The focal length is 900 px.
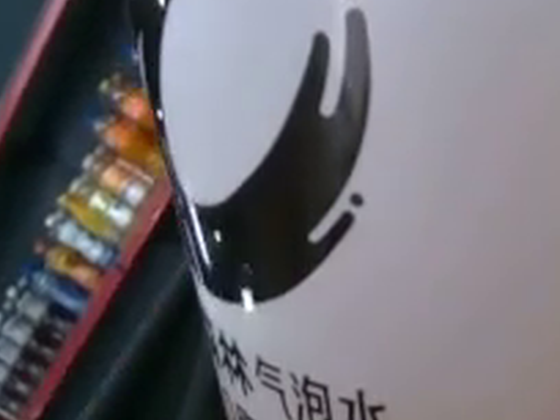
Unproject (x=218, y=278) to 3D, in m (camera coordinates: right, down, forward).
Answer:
(-0.005, 0.006, 0.078)

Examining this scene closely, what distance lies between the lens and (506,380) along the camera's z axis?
2.65 inches

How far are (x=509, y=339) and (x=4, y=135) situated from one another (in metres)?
2.052

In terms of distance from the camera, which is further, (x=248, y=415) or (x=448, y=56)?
(x=248, y=415)

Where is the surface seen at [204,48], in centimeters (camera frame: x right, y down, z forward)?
(-0.5, -1.2, 6.8)

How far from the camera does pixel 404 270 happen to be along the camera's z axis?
0.066 metres

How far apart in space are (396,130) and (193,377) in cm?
4.4

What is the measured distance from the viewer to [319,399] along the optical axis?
75 mm

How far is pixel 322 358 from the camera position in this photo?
0.072 meters

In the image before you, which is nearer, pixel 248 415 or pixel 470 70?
pixel 470 70

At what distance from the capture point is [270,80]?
0.065 meters

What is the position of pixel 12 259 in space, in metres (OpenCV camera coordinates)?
(-0.609, 0.120, 2.198)

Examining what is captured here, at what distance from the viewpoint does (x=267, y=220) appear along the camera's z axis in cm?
7.0

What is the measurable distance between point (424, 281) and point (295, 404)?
1.8 cm

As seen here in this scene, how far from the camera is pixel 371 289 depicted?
0.068m

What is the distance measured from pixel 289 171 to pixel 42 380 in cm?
224.8

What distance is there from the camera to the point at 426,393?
7.0cm

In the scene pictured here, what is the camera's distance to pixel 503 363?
67 millimetres
